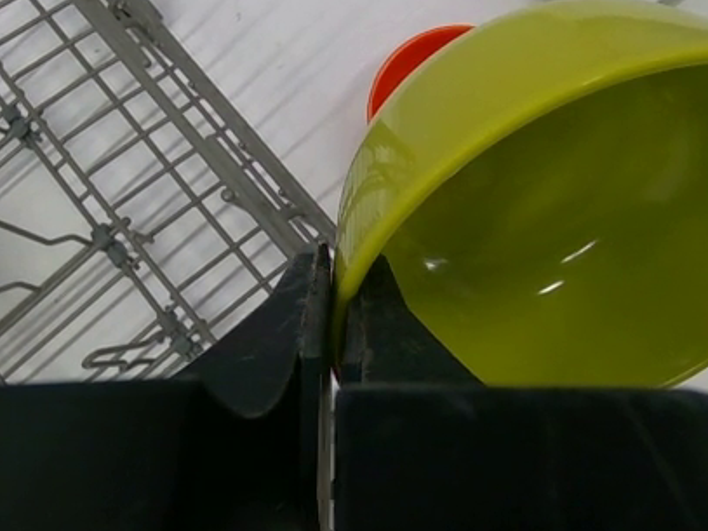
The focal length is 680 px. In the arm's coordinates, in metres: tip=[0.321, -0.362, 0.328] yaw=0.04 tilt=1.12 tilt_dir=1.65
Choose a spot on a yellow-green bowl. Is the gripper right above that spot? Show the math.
Yellow-green bowl: at (574, 220)
Spot straight below the gripper: (350, 255)
Offset right in the picture: about 0.058 m
Offset up in the picture: about 0.015 m
Picture right, in the arm's axes = (cos(yaw), sin(yaw)) = (cos(0.04), sin(0.04)) = (0.999, 0.040)
Picture up, in the arm's axes = (-sin(yaw), cos(yaw)) = (-0.040, 0.999)
Move = offset right * picture right + offset up * picture up = 0.058 * (0.999, 0.040) + 0.015 * (-0.040, 0.999) = (0.057, 0.017) m
Target = tip + move = (0.321, -0.362) + (0.057, 0.017) = (0.378, -0.345) m
Distance to move = sqrt(0.057^2 + 0.017^2) = 0.059 m
Lined up (within 0.02 m)? 0.059 >= 0.02, so no
